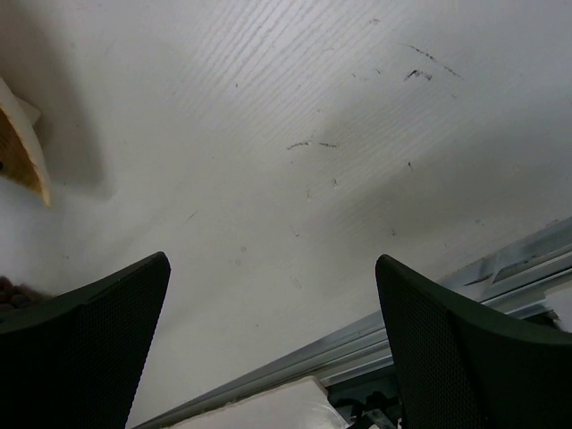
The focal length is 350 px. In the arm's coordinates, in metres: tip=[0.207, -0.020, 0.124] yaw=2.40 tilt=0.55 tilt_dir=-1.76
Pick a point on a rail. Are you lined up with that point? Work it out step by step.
Rail: at (354, 341)
Where the gripper would land: (327, 181)
Gap right in the picture ≈ 0.031 m
Gap up in the picture ≈ -0.146 m
Picture right, in the arm's axes = (cos(yaw), sin(yaw)) = (cos(2.40), sin(2.40)) = (-0.737, 0.675)
Picture up, in the arm's axes = (-sin(yaw), cos(yaw)) = (-0.675, -0.737)
Move = gap right × picture right + gap up × picture up = 0.031 × (-0.737, 0.675) + (-0.146) × (-0.675, -0.737) = (0.076, 0.129) m
New position = tip + move = (0.207, -0.020) + (0.076, 0.129) = (0.283, 0.109) m
Distance to move = √(0.076² + 0.129²) = 0.150 m
Lined up (within 0.02 m)? 0.150 ≥ 0.02, so no
